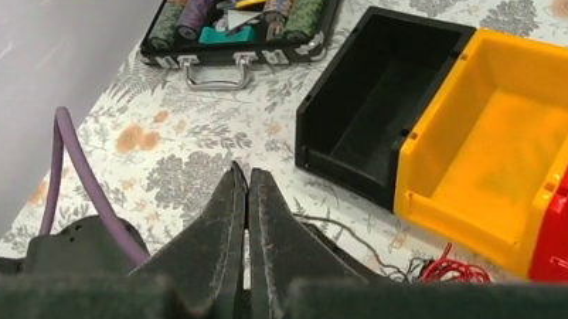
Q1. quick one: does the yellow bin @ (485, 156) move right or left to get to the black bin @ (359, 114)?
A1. Left

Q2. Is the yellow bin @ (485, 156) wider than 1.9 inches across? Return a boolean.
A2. True

